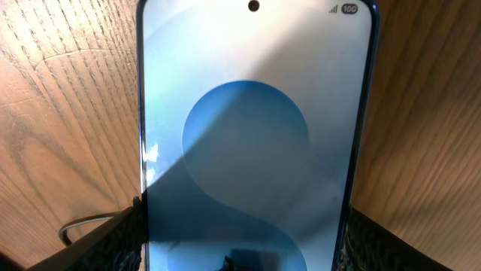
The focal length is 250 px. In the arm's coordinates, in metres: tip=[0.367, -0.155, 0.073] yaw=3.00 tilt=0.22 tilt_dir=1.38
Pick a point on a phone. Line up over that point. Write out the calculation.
Phone: pixel (256, 65)
Spot straight below the gripper: (239, 222)
Error right in the image ≈ 0.005 m
Error up in the image ≈ 0.058 m
Image right, in the arm's axes = (cos(yaw), sin(yaw)) = (cos(3.00), sin(3.00)) = (-0.990, 0.141)
Image up, in the arm's axes = (-sin(yaw), cos(yaw)) = (-0.141, -0.990)
Move = error right · image right + error up · image up = 0.005 · (-0.990, 0.141) + 0.058 · (-0.141, -0.990) = (-0.013, -0.057) m
Goal = tip + move = (0.367, -0.155) + (-0.013, -0.057) = (0.354, -0.212) m
Distance to move = √((-0.013)² + (-0.057)²) = 0.058 m
Lined up already (within 0.02 m)? 0.058 ≥ 0.02, so no
